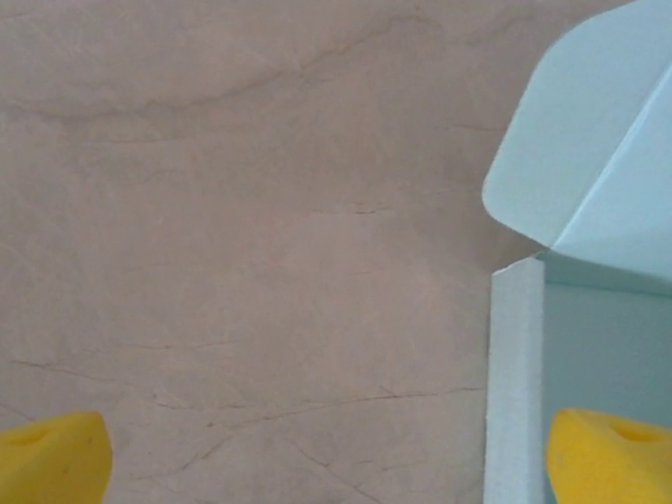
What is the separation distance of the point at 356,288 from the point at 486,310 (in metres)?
0.059

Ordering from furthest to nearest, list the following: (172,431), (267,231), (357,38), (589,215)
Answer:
1. (357,38)
2. (267,231)
3. (172,431)
4. (589,215)

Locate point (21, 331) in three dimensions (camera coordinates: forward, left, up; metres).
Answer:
(0.202, 0.127, -0.032)

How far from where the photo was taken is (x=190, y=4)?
23.9 cm

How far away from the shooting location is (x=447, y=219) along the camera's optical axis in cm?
23.4

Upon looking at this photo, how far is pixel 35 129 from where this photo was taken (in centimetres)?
21.8

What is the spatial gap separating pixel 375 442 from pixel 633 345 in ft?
0.409

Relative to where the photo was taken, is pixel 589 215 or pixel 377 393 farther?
pixel 377 393

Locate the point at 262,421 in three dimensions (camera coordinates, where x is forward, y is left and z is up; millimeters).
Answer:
(208, 30, -69)

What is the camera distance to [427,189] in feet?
0.774

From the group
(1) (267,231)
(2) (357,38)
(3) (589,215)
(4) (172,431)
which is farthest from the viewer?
(2) (357,38)

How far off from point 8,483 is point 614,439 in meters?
0.085

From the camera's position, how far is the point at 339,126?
236mm

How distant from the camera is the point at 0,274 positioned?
0.673 ft

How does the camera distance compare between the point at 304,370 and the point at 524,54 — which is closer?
the point at 304,370

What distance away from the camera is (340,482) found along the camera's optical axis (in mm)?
207

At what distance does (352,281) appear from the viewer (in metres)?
0.223

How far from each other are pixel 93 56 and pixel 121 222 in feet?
0.261

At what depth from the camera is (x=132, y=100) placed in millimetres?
226

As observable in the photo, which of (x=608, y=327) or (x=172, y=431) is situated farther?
(x=608, y=327)

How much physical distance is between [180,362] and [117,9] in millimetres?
165

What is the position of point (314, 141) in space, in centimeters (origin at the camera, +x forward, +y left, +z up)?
(23.3, 1.0, 5.1)

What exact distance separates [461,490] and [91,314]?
0.554 ft
